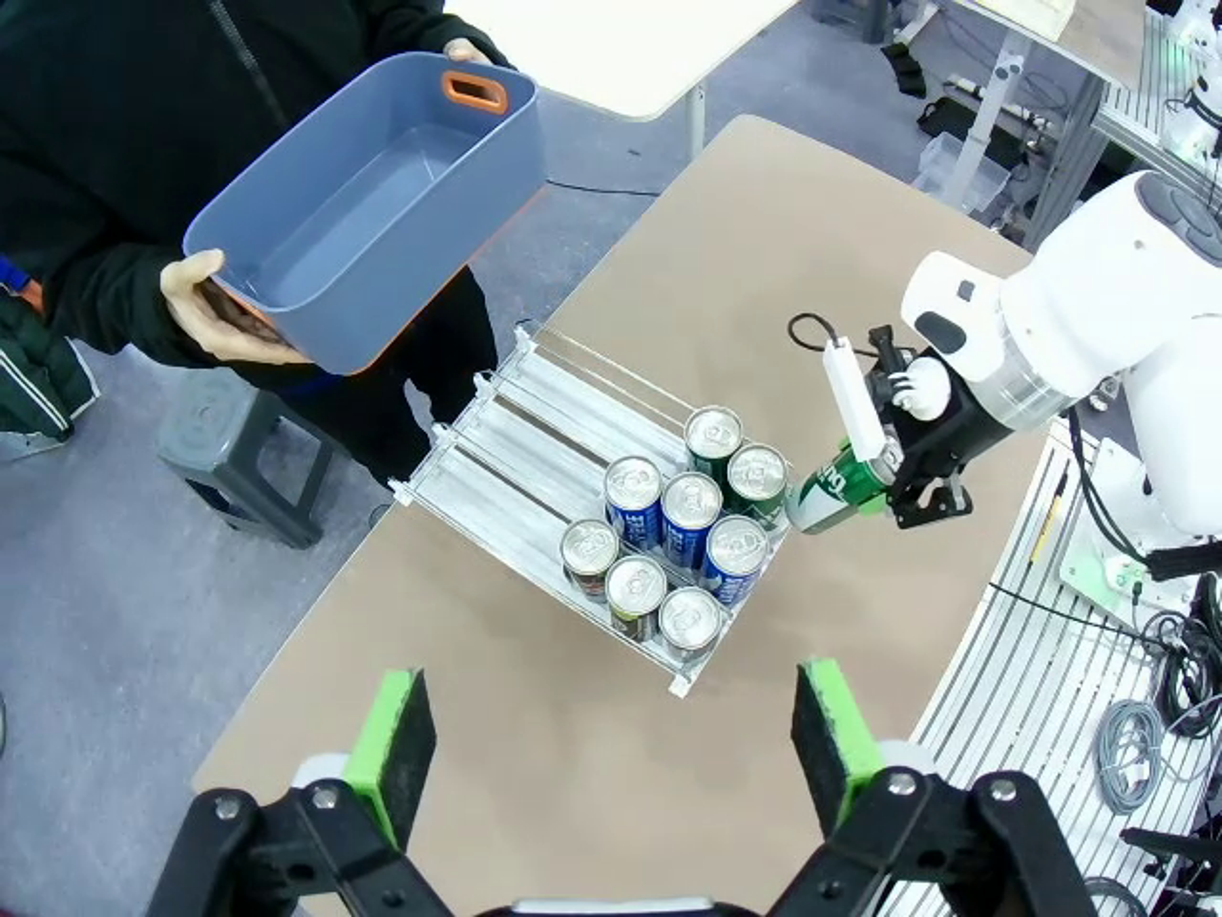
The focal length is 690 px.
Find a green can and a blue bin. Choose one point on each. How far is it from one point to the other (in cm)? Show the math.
Green can: pixel (846, 482), depth ≈ 53.6 cm
Blue bin: pixel (340, 230), depth ≈ 57.0 cm
Gap in the image plane ≈ 49.5 cm
Depth gap = 57.0 - 53.6 = 3.4 cm
Distance = √(gap in the image plane² + depth gap²) = √(49.5² + 3.4²) = 49.6 cm
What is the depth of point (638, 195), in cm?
209.7
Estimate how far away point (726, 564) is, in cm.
54.8
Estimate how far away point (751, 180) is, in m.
0.893
